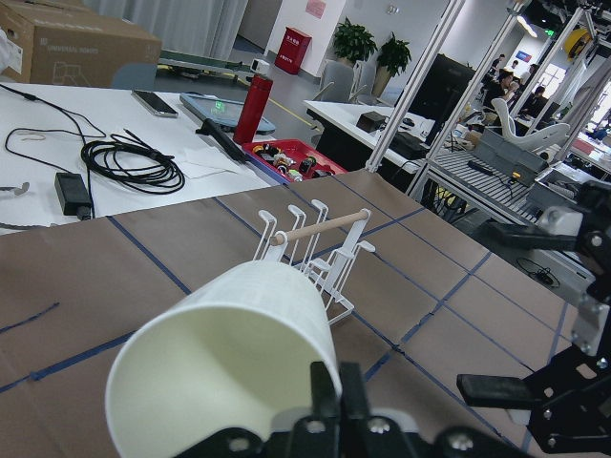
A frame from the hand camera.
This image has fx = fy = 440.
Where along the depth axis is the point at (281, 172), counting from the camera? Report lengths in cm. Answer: 129.8cm
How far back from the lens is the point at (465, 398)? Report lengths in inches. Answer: 10.7in
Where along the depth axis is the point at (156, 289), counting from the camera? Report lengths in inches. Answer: 25.2in
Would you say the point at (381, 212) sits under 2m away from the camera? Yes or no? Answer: yes
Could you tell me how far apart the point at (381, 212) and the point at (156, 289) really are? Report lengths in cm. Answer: 72.7cm
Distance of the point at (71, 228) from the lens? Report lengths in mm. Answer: 675mm
